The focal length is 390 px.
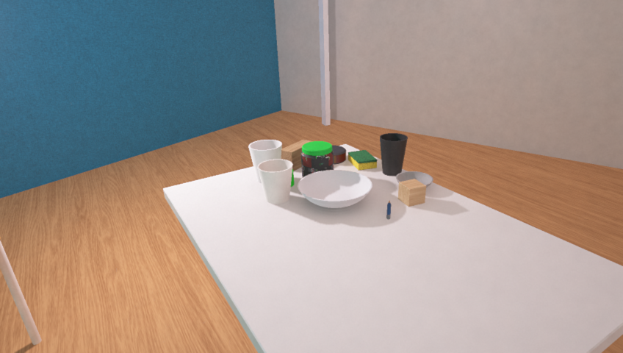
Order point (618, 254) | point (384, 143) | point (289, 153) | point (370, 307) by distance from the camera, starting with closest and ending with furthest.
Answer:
point (370, 307) < point (384, 143) < point (289, 153) < point (618, 254)

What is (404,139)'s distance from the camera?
109.1cm

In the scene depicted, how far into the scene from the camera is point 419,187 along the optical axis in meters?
0.92

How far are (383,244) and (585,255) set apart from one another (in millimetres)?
370

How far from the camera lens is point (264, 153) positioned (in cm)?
103.2

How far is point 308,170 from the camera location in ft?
3.46

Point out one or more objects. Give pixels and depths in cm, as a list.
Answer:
- cube [411, 193]: 91.7 cm
- sponge [362, 159]: 114.5 cm
- jar [317, 157]: 103.4 cm
- cup [276, 180]: 93.3 cm

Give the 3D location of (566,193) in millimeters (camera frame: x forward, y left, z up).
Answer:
(2356, -1531, -99)

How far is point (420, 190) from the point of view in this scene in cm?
92.3

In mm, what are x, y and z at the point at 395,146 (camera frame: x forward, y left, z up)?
(1051, -226, 80)

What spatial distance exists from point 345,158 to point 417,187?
33.6 cm

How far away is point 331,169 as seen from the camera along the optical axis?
1068 mm

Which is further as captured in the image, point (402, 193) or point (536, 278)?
point (402, 193)

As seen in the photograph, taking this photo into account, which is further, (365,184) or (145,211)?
(145,211)

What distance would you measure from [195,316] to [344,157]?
87.9cm

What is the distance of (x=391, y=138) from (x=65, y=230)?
1956mm

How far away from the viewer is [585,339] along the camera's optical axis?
55.3 centimetres

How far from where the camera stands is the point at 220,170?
9.473 feet
